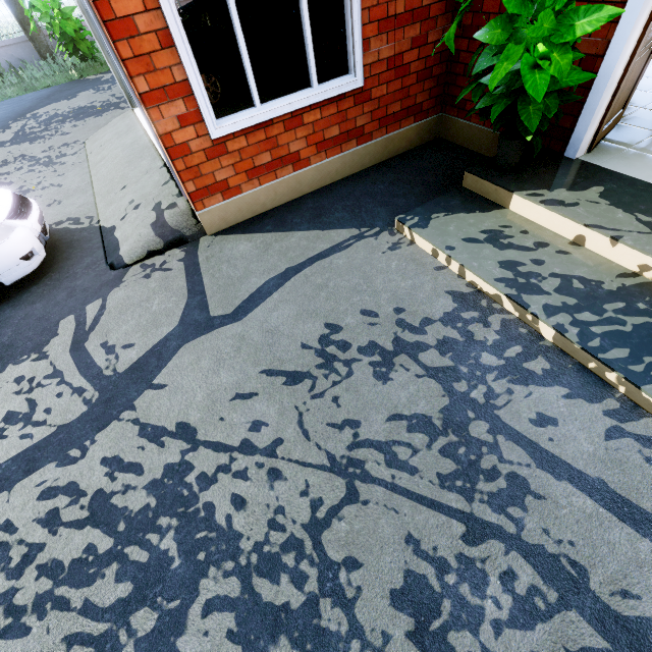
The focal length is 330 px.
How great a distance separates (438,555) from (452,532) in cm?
16

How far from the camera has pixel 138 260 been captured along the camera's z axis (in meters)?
4.13

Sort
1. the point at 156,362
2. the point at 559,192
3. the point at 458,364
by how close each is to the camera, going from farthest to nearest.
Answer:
the point at 559,192 > the point at 156,362 > the point at 458,364

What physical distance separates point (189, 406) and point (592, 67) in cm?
491

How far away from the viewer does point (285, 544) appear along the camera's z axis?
2.02 meters

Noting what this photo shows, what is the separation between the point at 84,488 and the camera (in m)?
2.41

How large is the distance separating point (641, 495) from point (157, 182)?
610 centimetres

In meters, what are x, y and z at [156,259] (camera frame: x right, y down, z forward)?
(-2.15, -0.84, 4.12)

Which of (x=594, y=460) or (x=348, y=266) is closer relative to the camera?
(x=594, y=460)

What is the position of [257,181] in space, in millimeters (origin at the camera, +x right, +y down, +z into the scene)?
(-879, -1843, 4168)

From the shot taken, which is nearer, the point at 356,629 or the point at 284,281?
the point at 356,629

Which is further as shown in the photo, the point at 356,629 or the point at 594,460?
the point at 594,460

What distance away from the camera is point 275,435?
2465mm

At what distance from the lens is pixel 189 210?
4266 millimetres

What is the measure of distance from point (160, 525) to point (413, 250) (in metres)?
3.30

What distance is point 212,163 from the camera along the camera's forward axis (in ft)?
12.4

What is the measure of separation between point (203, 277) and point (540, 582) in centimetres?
380

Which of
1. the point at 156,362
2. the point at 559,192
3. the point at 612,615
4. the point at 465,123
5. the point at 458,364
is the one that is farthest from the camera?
the point at 465,123

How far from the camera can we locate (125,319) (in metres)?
3.50

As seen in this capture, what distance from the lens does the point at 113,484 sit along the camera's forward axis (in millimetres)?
2400

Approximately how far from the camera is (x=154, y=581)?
199 cm

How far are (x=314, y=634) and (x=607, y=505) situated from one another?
1829mm

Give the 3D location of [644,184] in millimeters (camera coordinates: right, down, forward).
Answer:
(3107, -1377, 3182)
